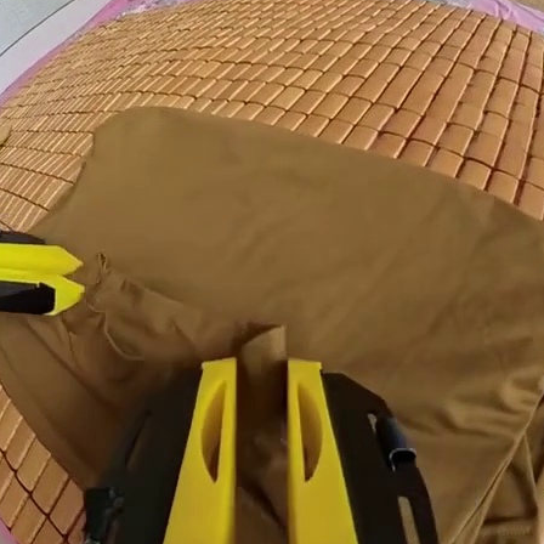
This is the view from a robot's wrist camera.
Taking depth into account, pixel (107,228) and pixel (57,192) are 0.15 metres apart.
Taking depth into account, pixel (381,140) and pixel (180,123) are 0.19 metres apart.
Taking depth into account, pixel (242,79) and pixel (74,222) are 0.25 metres apart.
When pixel (242,79) and pixel (198,328) are compared by camera distance, the farther is pixel (242,79).
The depth at pixel (107,228) is 0.28 metres.
The camera sees pixel (74,222) at a depth of 0.30 metres.
Pixel (381,140) is at a depth of 0.28 metres.
